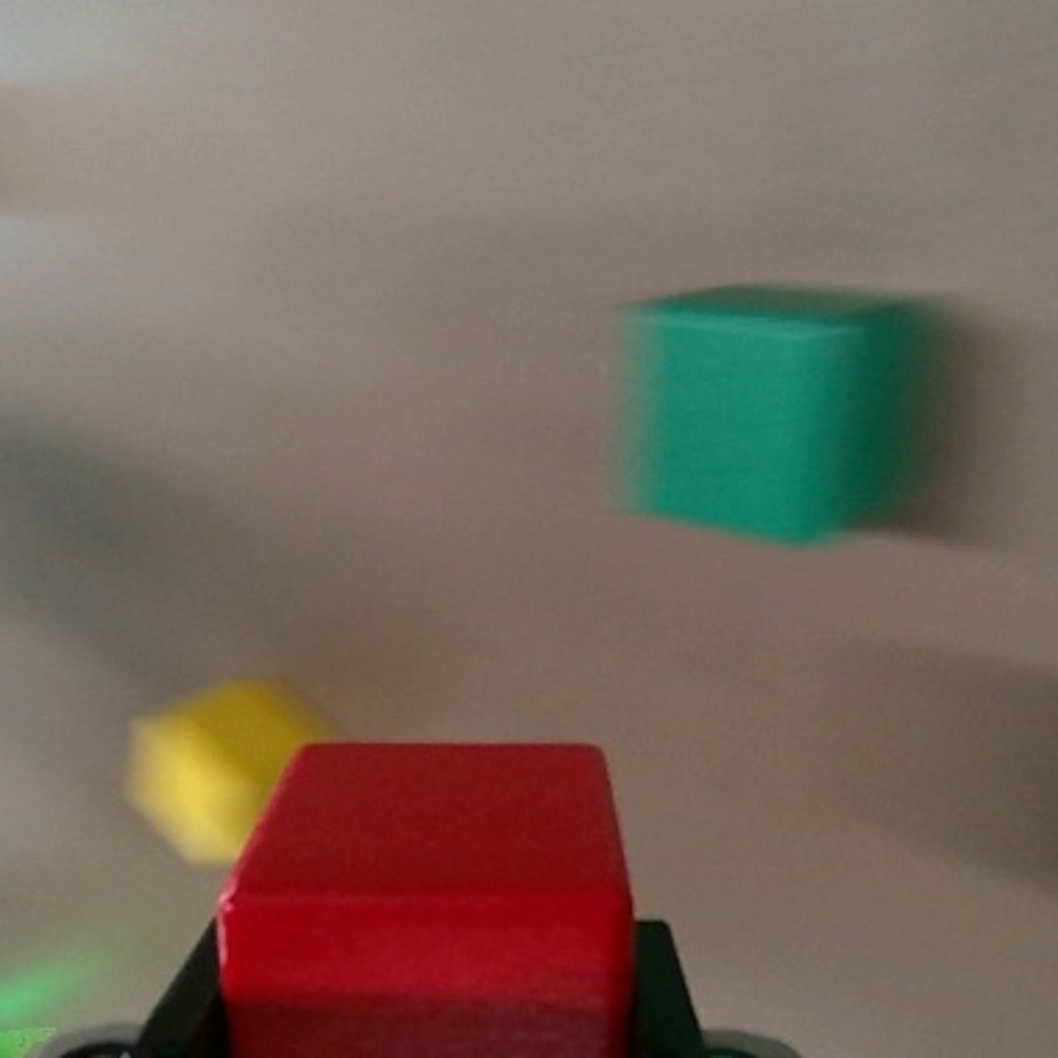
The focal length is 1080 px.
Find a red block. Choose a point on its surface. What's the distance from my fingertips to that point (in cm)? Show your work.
Where the fingertips would meet: pixel (448, 978), depth ≈ 16.4 cm
Red block: pixel (430, 931), depth ≈ 12.9 cm
Forward = object depth - fingertip depth = 12.9 - 16.4 = -3.5 cm
Right of the fingertips ≈ 0.0 cm
Down from the fingertips ≈ -1.8 cm
Distance = √(forward² + right² + down²) = √((-3.5)² + 0.0² + (-1.8)²) = 3.9 cm
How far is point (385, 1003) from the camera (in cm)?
13.0
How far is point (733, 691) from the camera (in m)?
0.313
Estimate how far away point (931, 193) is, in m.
0.240
